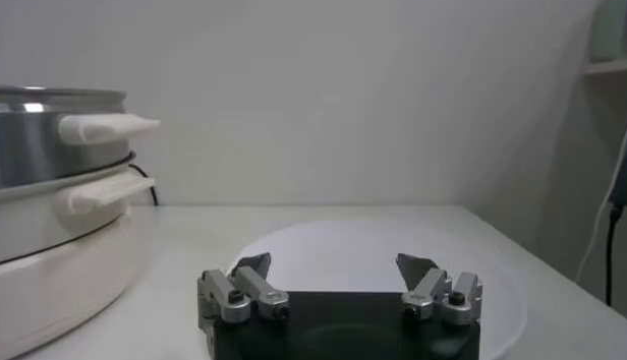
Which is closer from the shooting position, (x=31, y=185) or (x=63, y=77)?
(x=31, y=185)

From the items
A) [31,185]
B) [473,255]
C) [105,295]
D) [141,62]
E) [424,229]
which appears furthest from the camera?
[141,62]

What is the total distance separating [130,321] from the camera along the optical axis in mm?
331

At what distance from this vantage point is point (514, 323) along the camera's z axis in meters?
0.285

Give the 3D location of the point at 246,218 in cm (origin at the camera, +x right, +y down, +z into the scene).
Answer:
(-12.5, 7.1, 62.7)

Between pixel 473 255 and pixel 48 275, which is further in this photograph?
pixel 473 255

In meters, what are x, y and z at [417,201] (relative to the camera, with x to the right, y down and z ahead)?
(0.223, 0.047, 0.708)

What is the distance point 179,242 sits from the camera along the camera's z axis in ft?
1.697

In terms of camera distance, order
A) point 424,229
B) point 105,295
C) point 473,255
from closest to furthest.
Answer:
point 105,295 → point 473,255 → point 424,229

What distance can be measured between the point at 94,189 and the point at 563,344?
0.445 metres

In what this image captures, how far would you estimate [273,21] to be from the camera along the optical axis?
609 millimetres

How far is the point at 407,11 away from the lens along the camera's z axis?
2.012ft

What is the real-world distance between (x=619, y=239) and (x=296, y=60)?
78.1 centimetres

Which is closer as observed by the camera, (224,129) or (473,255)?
(473,255)

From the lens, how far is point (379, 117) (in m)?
0.661

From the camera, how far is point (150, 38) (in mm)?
612

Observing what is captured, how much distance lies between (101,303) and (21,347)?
0.212ft

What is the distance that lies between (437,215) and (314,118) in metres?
0.307

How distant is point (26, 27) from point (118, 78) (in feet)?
0.569

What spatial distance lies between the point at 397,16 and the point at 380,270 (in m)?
0.463

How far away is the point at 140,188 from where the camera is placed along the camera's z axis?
0.331m

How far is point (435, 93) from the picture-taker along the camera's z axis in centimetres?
65.3

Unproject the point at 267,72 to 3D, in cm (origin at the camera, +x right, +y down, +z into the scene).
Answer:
(-8.7, -20.2, 63.1)
